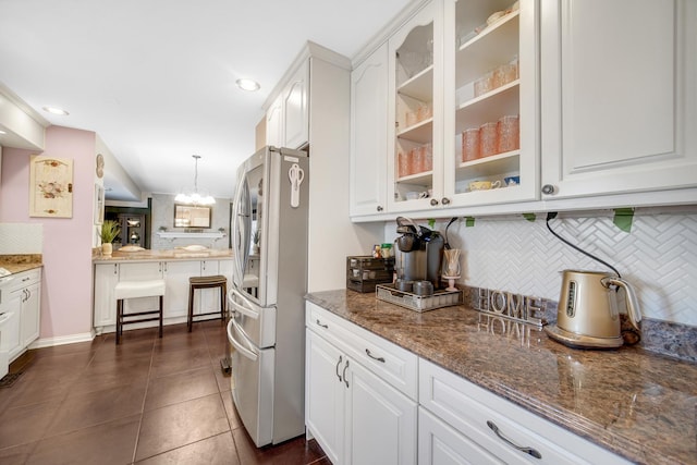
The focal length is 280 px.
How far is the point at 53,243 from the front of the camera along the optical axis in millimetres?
2988

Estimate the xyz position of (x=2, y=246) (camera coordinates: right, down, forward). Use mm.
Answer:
(-3539, 145, 2828)

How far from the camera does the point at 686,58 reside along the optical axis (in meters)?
0.67

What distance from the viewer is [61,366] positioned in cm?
251

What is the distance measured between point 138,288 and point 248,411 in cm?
243

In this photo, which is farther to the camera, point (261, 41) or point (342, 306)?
point (261, 41)

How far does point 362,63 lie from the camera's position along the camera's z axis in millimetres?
1770

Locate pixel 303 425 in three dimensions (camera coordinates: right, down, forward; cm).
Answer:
(-27, 116, 167)

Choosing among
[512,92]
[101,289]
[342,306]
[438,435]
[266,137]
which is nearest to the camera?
[438,435]

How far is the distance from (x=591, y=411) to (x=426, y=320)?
2.05 feet

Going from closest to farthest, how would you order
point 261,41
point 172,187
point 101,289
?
point 261,41
point 101,289
point 172,187

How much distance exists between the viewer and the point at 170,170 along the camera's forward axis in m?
5.24

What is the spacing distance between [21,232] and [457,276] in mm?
4232

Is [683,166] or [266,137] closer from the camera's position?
[683,166]

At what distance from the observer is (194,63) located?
1.92 m

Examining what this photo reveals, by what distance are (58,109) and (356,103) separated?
9.67 feet

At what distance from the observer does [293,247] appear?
1.62 meters

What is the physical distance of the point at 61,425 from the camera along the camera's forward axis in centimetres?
175

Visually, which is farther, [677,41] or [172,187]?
[172,187]

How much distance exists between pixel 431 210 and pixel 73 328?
403 cm

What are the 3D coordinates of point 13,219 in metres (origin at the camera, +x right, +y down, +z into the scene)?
(-3.46, -0.14, 2.86)

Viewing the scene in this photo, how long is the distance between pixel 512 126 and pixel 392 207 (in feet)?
2.13

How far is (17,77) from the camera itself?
2117mm
